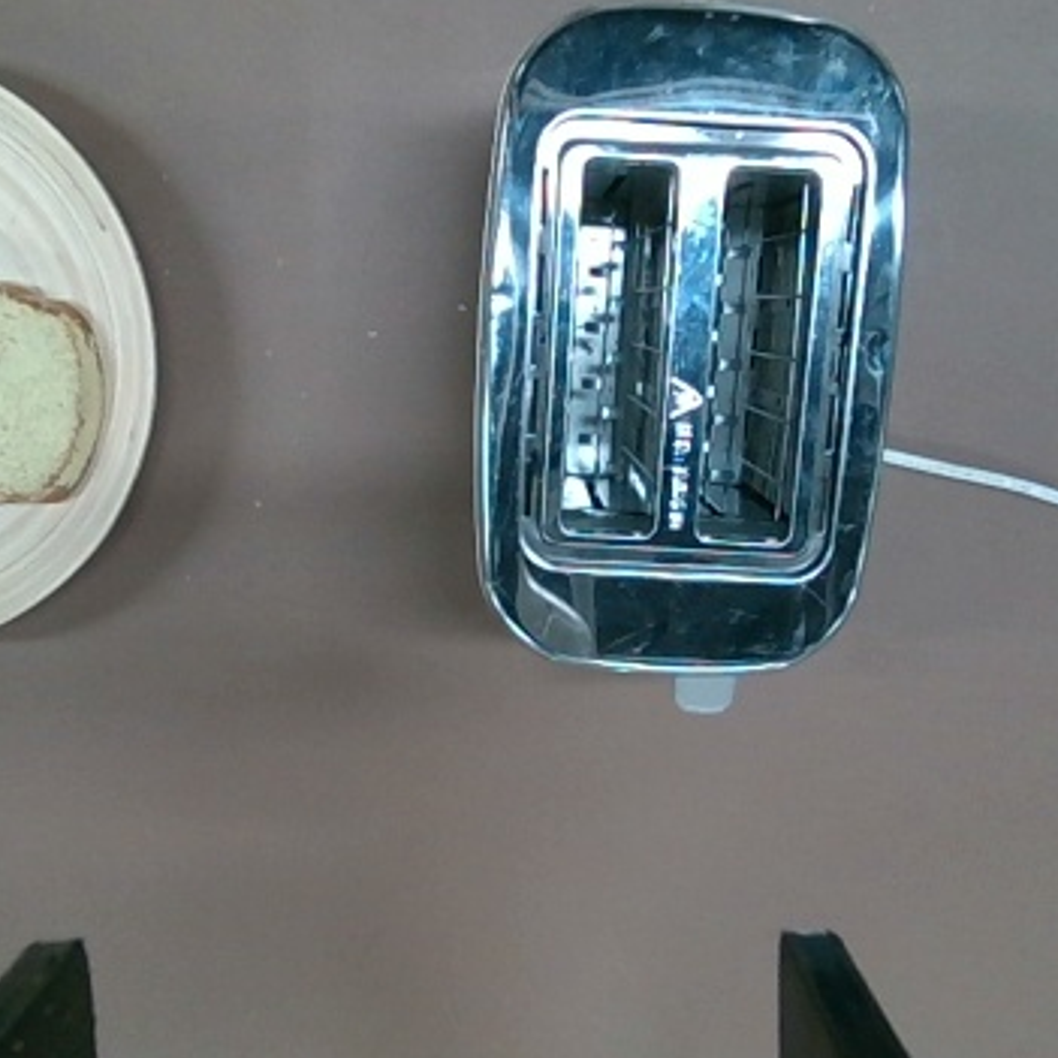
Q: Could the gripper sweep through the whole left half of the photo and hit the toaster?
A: no
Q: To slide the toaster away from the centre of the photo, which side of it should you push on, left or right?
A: left
